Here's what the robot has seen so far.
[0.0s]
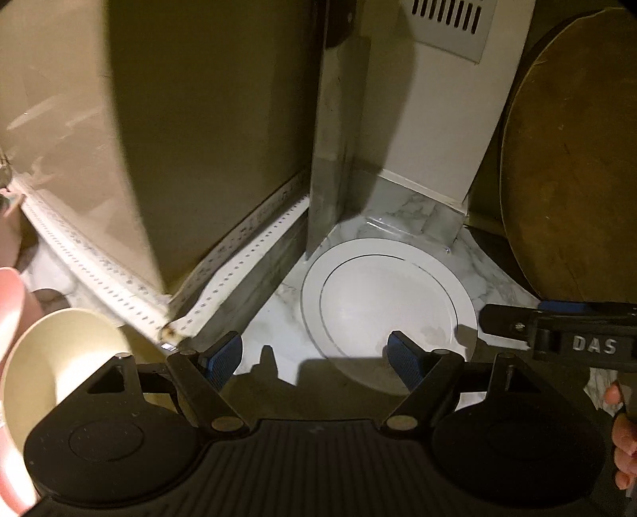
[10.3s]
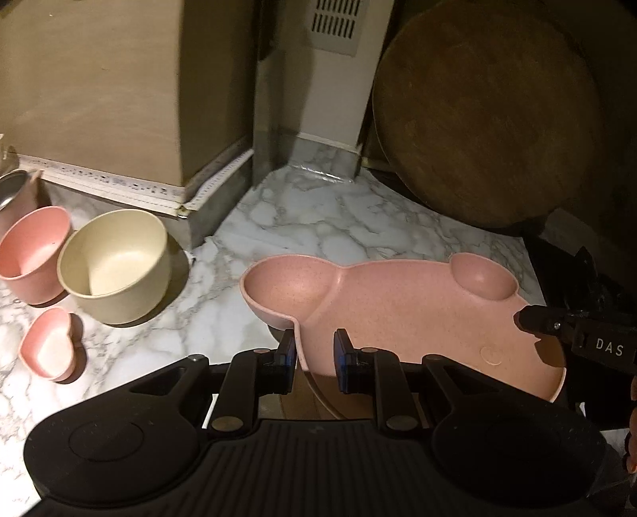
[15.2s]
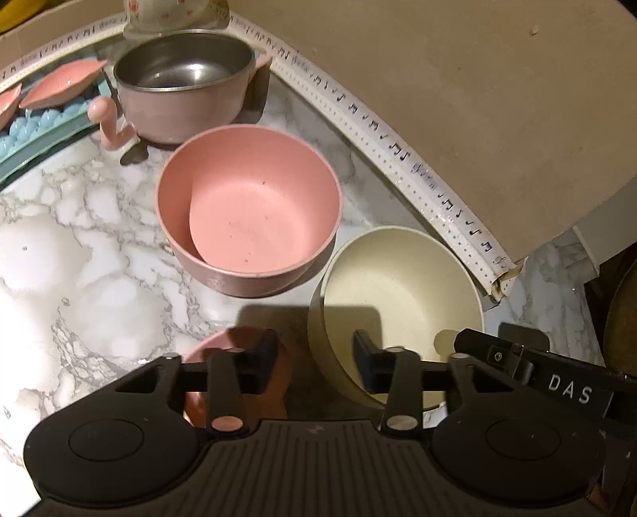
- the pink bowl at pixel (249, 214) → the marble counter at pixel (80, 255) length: 14 cm
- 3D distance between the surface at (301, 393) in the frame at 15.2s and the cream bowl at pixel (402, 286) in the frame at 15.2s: 10 cm
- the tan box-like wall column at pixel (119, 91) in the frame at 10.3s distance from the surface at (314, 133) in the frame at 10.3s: 31 cm
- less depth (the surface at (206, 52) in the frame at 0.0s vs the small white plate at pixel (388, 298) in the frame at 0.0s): The surface at (206, 52) in the frame at 0.0s
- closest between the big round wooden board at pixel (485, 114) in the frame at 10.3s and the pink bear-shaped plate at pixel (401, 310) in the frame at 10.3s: The pink bear-shaped plate
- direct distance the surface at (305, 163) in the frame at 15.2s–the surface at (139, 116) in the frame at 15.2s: 14 cm
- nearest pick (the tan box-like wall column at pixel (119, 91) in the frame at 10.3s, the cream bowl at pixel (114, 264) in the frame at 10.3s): The tan box-like wall column
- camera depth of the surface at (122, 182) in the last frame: 20 cm
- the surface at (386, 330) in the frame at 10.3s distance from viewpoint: 20 cm
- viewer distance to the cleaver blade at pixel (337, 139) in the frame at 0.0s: 23 cm
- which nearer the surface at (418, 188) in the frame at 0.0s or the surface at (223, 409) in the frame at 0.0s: The surface at (223, 409) in the frame at 0.0s
